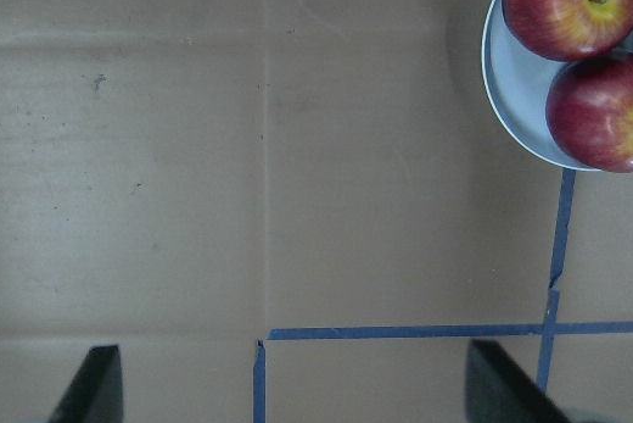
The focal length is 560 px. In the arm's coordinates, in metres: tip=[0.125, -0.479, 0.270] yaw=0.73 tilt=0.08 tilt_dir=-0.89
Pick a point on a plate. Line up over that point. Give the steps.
Plate: pixel (517, 76)
Where the gripper would land: (266, 167)
Offset right in the image ≈ 0.181 m
Offset up in the image ≈ 0.066 m
Image right, in the arm's axes = (cos(yaw), sin(yaw)) = (cos(0.73), sin(0.73)) = (0.745, 0.667)
Image up, in the arm's axes = (-sin(yaw), cos(yaw)) = (-0.667, 0.745)
Move = offset right × image right + offset up × image up = 0.181 × (0.745, 0.667) + 0.066 × (-0.667, 0.745) = (0.091, 0.170) m
New position = tip + move = (0.125, -0.479) + (0.091, 0.170) = (0.216, -0.309) m
Distance to move = √(0.091² + 0.170²) = 0.193 m
Lined up to begin with (within 0.02 m)? 0.193 ≥ 0.02, so no
